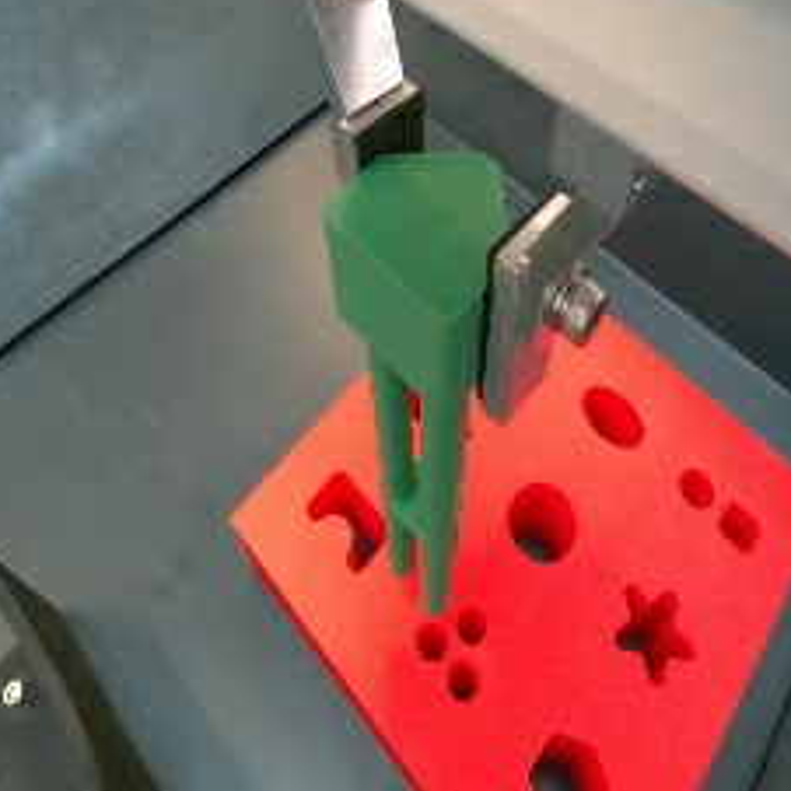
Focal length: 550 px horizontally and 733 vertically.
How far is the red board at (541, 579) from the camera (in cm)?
26.6
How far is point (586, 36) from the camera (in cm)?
7.1
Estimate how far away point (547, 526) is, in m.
0.320
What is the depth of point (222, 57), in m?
0.466
